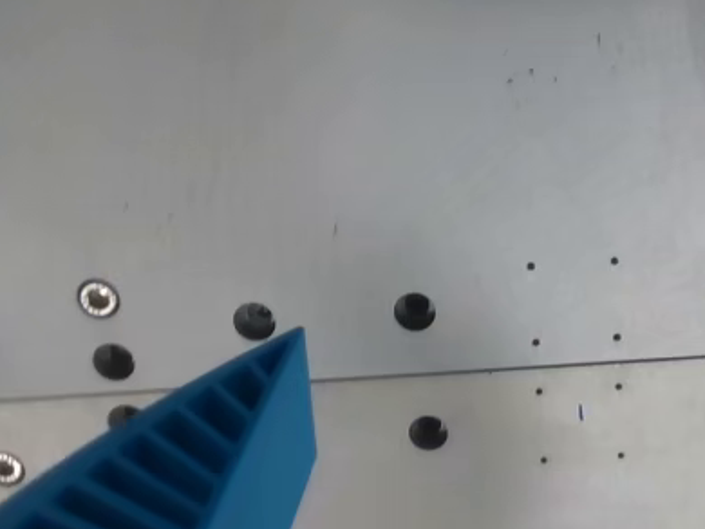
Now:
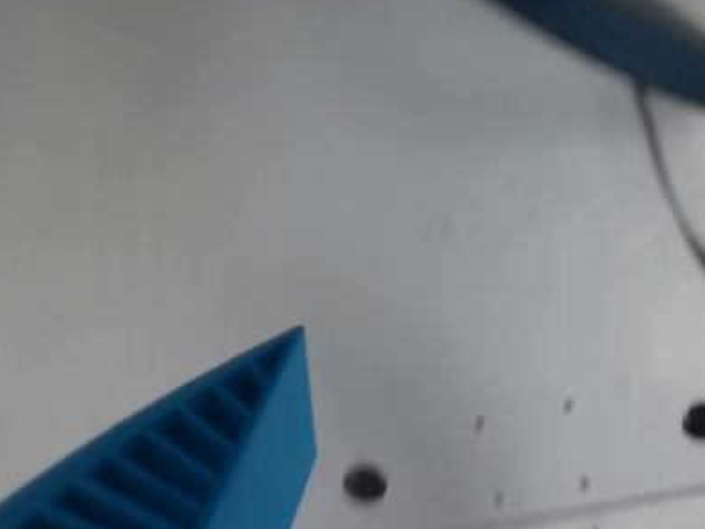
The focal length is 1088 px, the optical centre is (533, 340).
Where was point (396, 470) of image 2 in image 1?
[444, 305]
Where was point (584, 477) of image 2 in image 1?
[617, 332]
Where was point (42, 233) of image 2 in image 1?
[157, 27]
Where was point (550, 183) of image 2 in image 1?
[633, 44]
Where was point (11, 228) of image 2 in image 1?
[129, 18]
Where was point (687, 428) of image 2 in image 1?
out of view
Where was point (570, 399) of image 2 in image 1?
[614, 257]
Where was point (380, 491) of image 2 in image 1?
[427, 324]
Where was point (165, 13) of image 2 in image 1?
out of view
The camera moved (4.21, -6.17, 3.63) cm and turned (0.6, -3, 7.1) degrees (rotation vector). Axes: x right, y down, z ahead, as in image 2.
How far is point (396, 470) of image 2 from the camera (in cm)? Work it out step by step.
Match in image 1: (444, 305)
Lens distortion: small
With the camera's turn undone = (444, 305) rotated by (-0.6, 3, -7.1) degrees = (498, 324)
Parallax in y = 324 - 470 = -146 px
Pixels from centre = 324 - 340 = -16 px
Depth = (focal length × move down - pixels from centre × move ahead) / parallax = (1088 × (-6.17) - (-16) × 3.63) / (-146) = (-6712.96 - (-58.08)) / (-146) = -6654.88 / (-146) = 45.6 cm
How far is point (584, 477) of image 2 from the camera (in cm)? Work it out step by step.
Match in image 1: (617, 332)
Lens distortion: small
With the camera's turn undone = (617, 332) rotated by (-0.6, 3, -7.1) degrees = (673, 329)
Parallax in y = 329 - 477 = -148 px
Pixels from centre = 329 - 340 = -11 px
Depth = (focal length × move down - pixels from centre × move ahead) / parallax = (1088 × (-6.17) - (-11) × 3.63) / (-148) = (-6712.96 - (-39.93)) / (-148) = -6673.03 / (-148) = 45.1 cm
